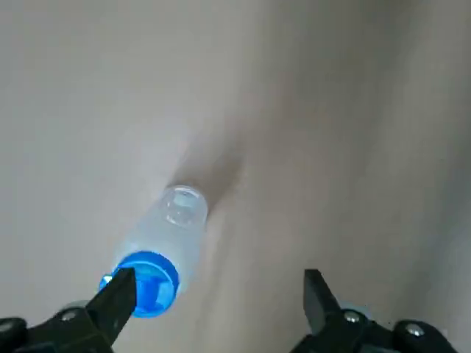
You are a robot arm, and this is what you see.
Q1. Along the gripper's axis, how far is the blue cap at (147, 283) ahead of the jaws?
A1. around 8.7 cm

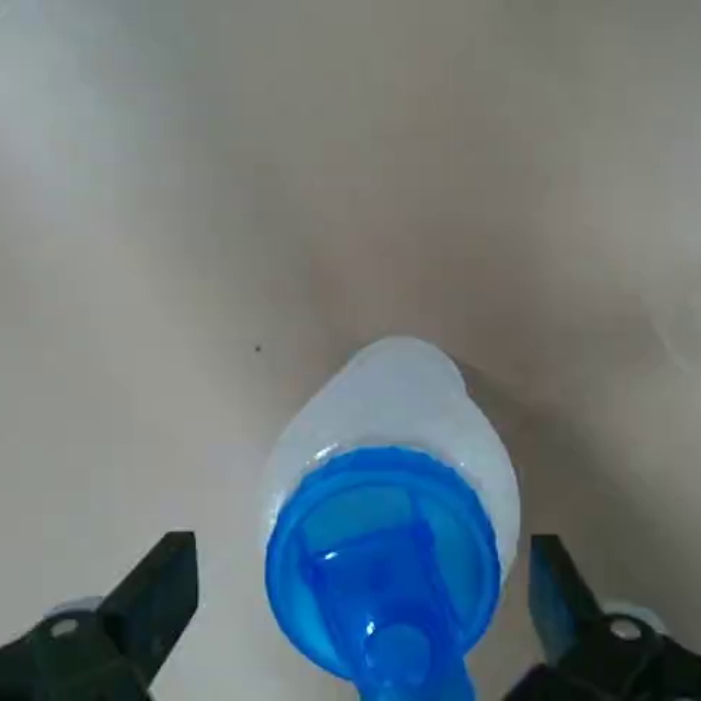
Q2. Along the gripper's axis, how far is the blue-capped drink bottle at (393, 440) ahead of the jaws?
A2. around 0.7 cm

